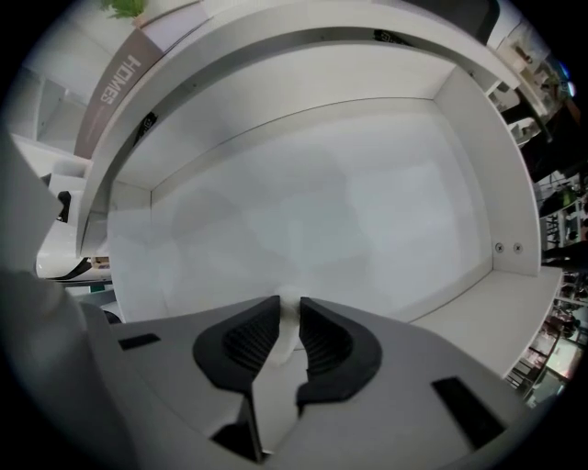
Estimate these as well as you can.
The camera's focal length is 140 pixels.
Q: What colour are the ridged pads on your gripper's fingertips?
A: The ridged pads on my gripper's fingertips are black.
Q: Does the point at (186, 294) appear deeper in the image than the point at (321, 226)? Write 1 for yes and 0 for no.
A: 1
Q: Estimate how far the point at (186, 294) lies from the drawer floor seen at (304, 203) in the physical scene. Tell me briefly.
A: 20.9 centimetres or so.
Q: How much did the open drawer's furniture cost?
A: I can't tell what it cost from the photo.
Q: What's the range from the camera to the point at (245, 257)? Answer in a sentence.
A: It's about 14.8 centimetres away.
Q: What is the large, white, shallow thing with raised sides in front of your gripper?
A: It looks like an open, empty drawer.
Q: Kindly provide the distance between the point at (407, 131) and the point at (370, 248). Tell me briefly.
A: ~15.2 centimetres
